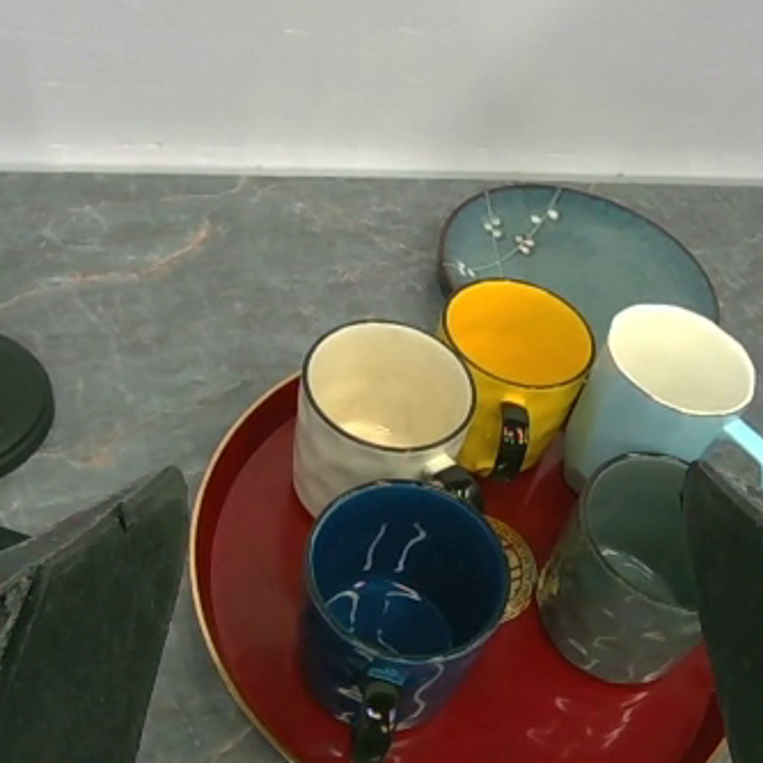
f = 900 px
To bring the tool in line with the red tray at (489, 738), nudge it right.
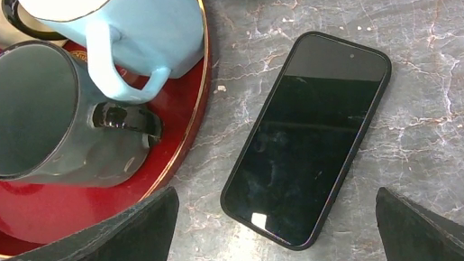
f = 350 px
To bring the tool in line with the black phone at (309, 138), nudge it right.
